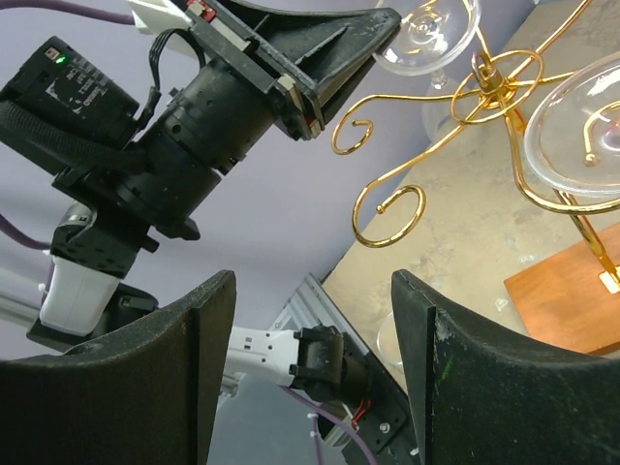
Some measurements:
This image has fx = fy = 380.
Give the depth of point column 270, row 57 relative to the camera.
23.0 cm
Tell me the distance between point column 493, row 173 and point column 528, row 355.
61.1 cm
Straight-line distance, point column 458, row 273 to point column 6, row 288?
73.4 cm
Please identify which of point column 528, row 355 and point column 458, row 273 is nearest the camera.
Point column 528, row 355
What's the depth of point column 6, row 288 in this frame?
62.7 cm
What distance separates point column 493, row 173 from the camera?
61.1 cm
I want to know how far point column 105, row 129 is from the camera.
20.8 cm
